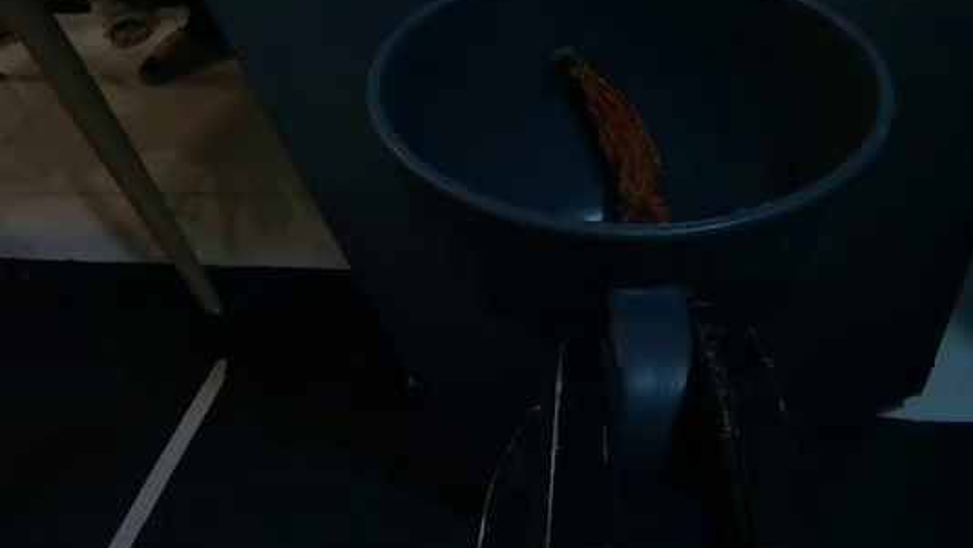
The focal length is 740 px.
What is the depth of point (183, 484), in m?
0.911
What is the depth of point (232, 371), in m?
1.014
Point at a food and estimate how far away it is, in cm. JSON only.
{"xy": [627, 143], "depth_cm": 17.8}
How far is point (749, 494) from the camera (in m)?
0.070
